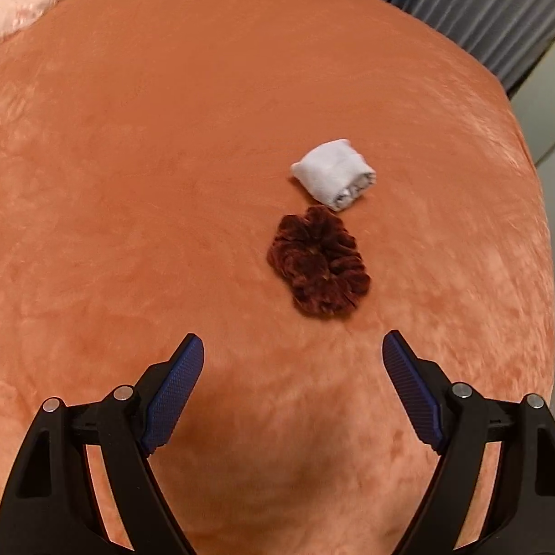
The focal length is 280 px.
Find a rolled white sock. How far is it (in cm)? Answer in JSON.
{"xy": [333, 178], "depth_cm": 22.5}
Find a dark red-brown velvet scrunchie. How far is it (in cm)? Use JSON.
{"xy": [320, 266], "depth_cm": 20.1}
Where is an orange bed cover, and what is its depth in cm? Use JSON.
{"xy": [106, 189], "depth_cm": 19.9}
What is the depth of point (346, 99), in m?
0.33
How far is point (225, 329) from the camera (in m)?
0.19
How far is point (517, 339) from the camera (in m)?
0.26
